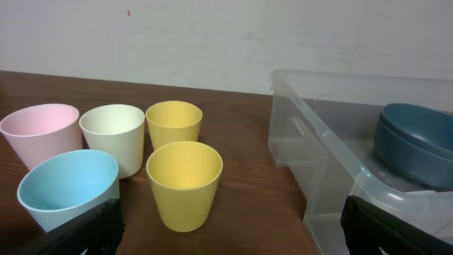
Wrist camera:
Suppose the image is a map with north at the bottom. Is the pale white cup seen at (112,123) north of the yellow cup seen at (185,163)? no
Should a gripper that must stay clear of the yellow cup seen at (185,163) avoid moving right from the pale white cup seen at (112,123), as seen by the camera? yes
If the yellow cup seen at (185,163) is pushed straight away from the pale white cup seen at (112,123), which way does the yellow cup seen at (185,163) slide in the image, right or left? right
